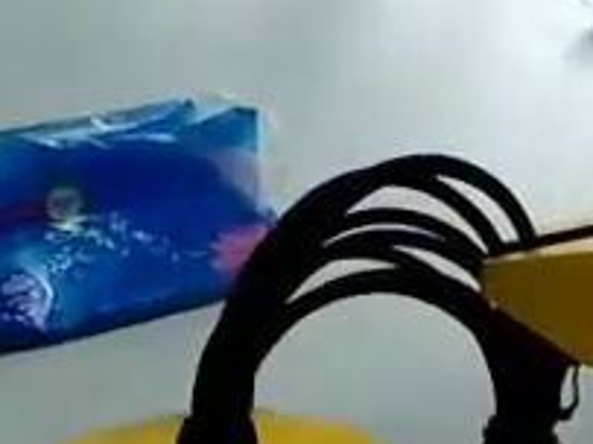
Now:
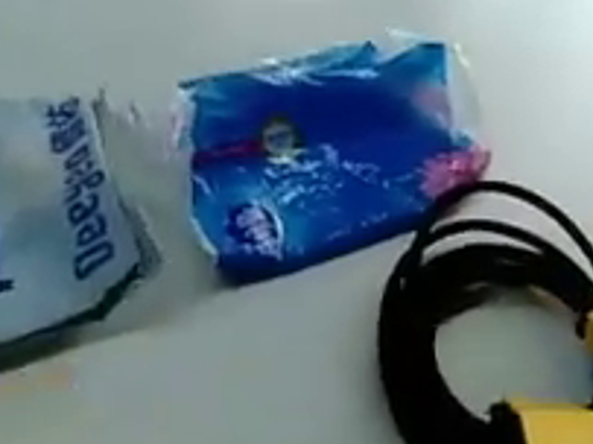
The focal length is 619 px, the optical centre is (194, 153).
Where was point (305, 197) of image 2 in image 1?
[83, 265]
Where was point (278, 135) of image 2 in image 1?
[65, 199]
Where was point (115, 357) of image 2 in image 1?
out of view
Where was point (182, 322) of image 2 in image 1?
out of view
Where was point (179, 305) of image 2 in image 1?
out of view
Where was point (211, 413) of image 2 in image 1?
out of view
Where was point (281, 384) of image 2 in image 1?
out of view
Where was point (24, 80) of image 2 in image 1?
out of view
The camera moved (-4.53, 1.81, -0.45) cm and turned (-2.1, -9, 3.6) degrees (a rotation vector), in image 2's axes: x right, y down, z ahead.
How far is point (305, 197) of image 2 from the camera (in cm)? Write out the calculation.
In image 1: (83, 265)
Lens distortion: small
Corrected for the turn = (83, 265) rotated by (2.1, 9, -3.6) degrees = (188, 244)
Shift in x = 188 - 305 = -117 px
Pixels from centre = 188 - 194 = -6 px
Depth = (focal length * move right - pixels from centre * move ahead) / shift = (619 * (-4.53) - (-6) * (-0.45)) / (-117) = (-2804.07 - 2.7) / (-117) = -2806.77 / (-117) = 24.0 cm
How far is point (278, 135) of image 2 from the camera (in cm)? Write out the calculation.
In image 1: (65, 199)
Lens distortion: small
Corrected for the turn = (65, 199) rotated by (2.1, 9, -3.6) degrees = (166, 180)
Shift in x = 166 - 278 = -112 px
Pixels from centre = 166 - 194 = -28 px
Depth = (focal length * move right - pixels from centre * move ahead) / shift = (619 * (-4.53) - (-28) * (-0.45)) / (-112) = (-2804.07 - 12.6) / (-112) = -2816.67 / (-112) = 25.1 cm
